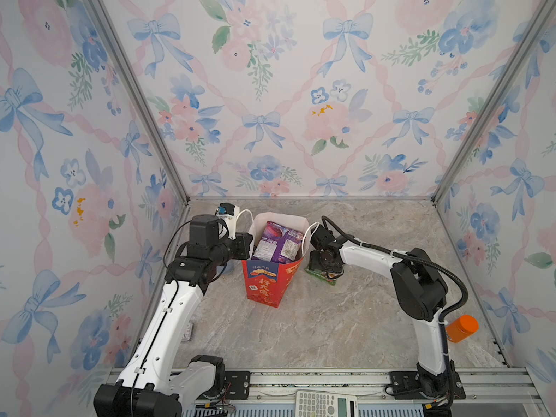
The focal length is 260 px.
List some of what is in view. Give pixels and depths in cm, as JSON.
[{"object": "small square clock", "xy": [187, 334], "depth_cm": 82.0}, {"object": "aluminium base rail", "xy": [263, 397], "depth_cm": 74.1}, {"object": "white calculator", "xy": [311, 407], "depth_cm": 71.1}]
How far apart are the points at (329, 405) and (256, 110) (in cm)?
96.0
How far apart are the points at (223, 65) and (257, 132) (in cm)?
25.2
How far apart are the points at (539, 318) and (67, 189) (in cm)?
125.7
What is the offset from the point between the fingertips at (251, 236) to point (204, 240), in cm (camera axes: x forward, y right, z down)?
-21.6, -6.4, 0.1
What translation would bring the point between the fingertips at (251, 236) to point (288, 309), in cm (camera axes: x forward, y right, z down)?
13.0, 10.5, 25.4
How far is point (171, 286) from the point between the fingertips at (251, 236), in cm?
30.8
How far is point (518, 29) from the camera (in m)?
0.758
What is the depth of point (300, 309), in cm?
90.0
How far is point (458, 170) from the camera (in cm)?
110.3
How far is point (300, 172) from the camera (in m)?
1.156
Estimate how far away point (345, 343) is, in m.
0.833
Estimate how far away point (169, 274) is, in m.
0.510
